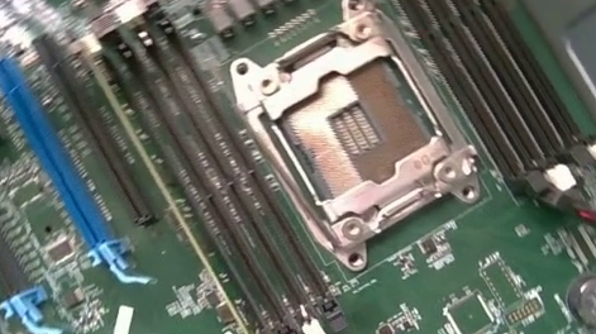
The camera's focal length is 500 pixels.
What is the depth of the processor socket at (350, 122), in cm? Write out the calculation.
Actual size ~ 8.4 cm
Endpoints: (303, 43), (407, 215)
Size in pixels = sqrt((407 - 303)**2 + (215 - 43)**2) = 201 px
Distance from the camera = focal length * actual size / size in pixels = 500 * 8.4 / 201 = 20.9 cm
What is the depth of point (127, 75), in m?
0.213
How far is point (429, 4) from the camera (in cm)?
21.3
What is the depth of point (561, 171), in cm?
19.4
